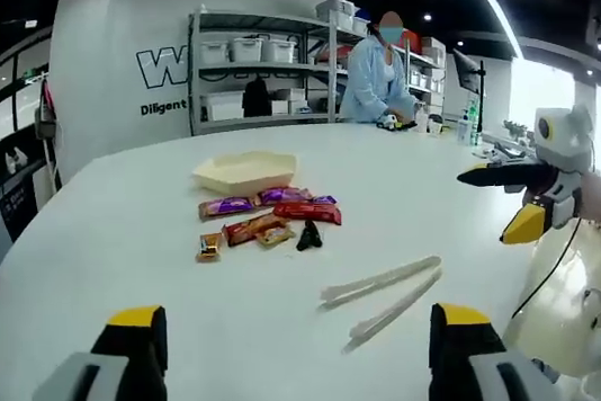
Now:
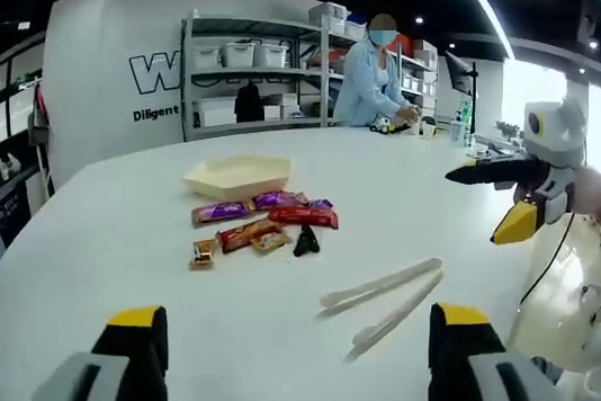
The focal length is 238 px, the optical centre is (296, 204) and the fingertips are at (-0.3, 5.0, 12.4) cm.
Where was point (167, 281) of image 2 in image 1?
[172, 275]
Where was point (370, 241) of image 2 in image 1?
[373, 237]
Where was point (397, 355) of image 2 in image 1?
[395, 349]
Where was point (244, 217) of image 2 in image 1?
[250, 212]
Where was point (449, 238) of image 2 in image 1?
[452, 236]
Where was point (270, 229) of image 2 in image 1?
[275, 224]
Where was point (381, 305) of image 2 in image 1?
[380, 299]
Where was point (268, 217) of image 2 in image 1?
[273, 213]
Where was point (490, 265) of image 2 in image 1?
[493, 264]
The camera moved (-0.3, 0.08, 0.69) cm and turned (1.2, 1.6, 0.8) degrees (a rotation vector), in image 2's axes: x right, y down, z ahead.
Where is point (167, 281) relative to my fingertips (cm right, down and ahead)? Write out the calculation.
Match in image 1: (172, 275)
Lens distortion: too large to triangulate
Depth by eye: about 20.7 cm
Right of the camera: about -13.1 cm
Down from the camera: about 7.7 cm
From the fingertips = (right, down, depth) - fingertips = (-13.1, 7.7, 20.7) - (-0.3, 5.0, 12.4) = (-12.8, 2.7, 8.3) cm
Would the fingertips close on that exact spot? no
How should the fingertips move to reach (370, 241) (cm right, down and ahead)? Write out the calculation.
Match in image 1: (373, 237)
Lens distortion: small
Without the rotation = (373, 237) rotated by (-1.2, -1.6, -0.8) degrees = (366, 241)
Disparity in x = 366 - 370 = -4 px, too small to triangulate
Depth by eye: about 27.8 cm
Right of the camera: about 9.1 cm
Down from the camera: about 4.5 cm
From the fingertips = (right, down, depth) - fingertips = (9.1, 4.5, 27.8) - (-0.3, 5.0, 12.4) = (9.4, -0.5, 15.4) cm
Would the fingertips close on that exact spot? no
